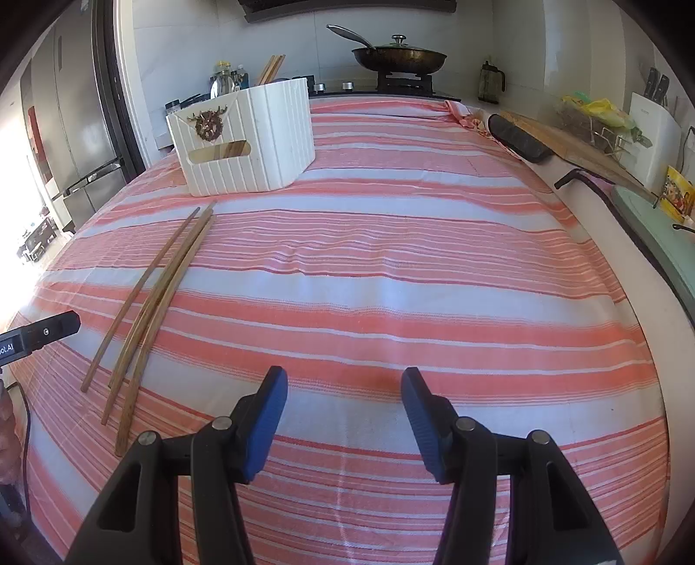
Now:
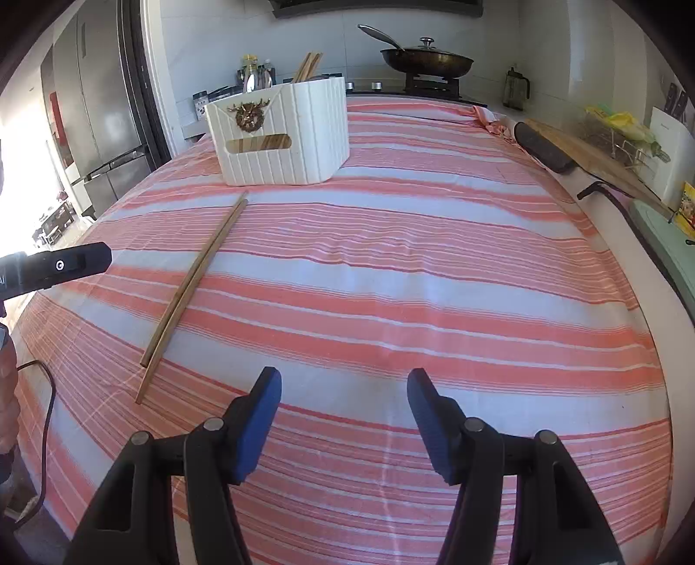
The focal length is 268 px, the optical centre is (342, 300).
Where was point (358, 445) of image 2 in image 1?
[313, 467]
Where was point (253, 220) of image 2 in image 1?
[214, 232]
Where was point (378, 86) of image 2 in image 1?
[349, 86]
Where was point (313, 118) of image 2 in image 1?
[272, 122]
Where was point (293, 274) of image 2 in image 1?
[248, 286]
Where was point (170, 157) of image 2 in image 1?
[143, 169]
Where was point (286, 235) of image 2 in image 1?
[244, 245]
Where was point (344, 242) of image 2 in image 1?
[302, 249]
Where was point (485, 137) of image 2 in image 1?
[458, 131]
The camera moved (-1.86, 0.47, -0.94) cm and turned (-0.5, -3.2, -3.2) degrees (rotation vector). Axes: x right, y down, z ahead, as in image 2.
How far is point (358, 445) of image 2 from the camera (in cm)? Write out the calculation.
In image 1: (313, 467)
Lens distortion: too large to triangulate
Depth: about 11.1 cm
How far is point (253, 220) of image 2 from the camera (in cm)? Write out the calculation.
In image 1: (214, 232)
Lens distortion: too large to triangulate
Depth: about 24.4 cm
